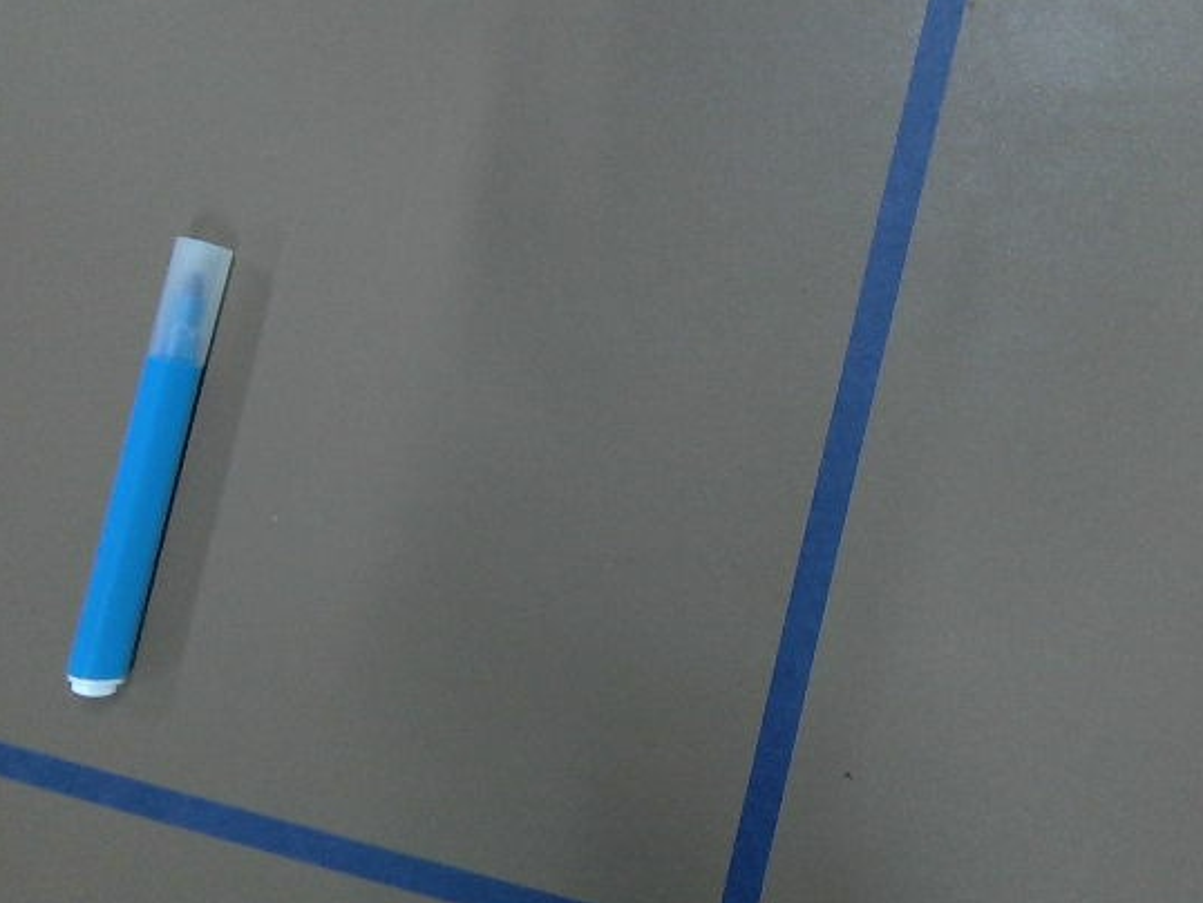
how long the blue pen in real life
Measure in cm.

13.2 cm

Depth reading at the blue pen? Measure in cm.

29.1 cm

